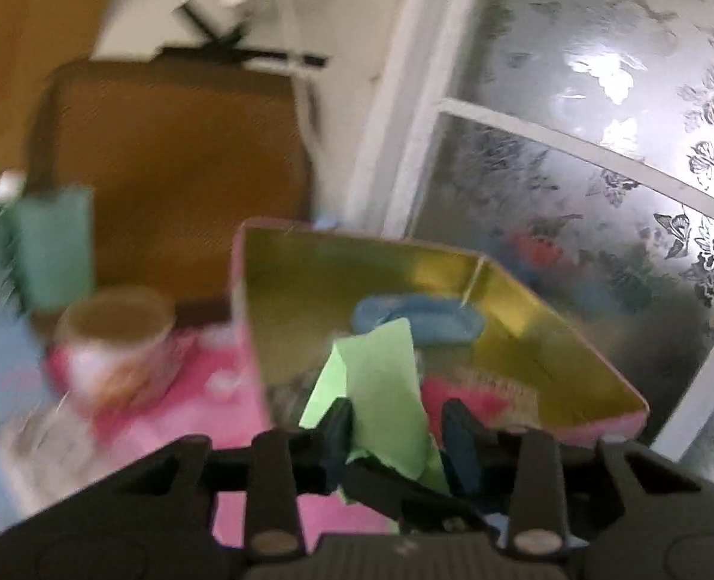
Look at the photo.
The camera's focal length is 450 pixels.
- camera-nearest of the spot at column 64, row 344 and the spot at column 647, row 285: The spot at column 64, row 344.
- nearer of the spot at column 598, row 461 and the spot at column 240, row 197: The spot at column 598, row 461.
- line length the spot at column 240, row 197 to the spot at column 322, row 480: 491 millimetres.
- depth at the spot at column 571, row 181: 496 millimetres.
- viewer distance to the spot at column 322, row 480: 97 millimetres.
